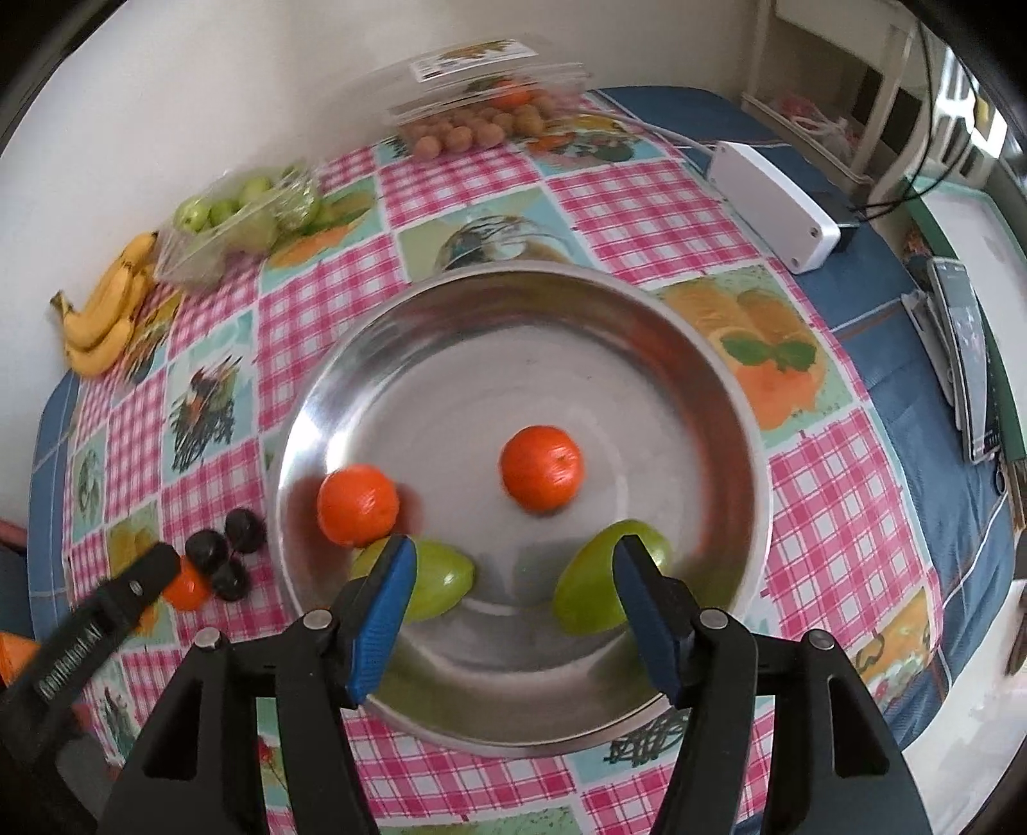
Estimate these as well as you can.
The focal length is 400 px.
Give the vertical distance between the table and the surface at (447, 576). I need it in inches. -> 1.0
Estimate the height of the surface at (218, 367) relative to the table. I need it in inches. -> 0.0
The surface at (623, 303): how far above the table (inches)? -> 1.0
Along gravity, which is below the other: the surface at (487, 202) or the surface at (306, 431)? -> surface at (487, 202)
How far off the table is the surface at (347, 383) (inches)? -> 0.7
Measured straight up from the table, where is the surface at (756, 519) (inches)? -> 1.2
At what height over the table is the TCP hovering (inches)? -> 2.0
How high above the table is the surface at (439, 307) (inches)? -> 0.8
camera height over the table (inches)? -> 7.2
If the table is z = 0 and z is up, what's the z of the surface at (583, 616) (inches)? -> 1.0
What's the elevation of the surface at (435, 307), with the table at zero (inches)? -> 0.9
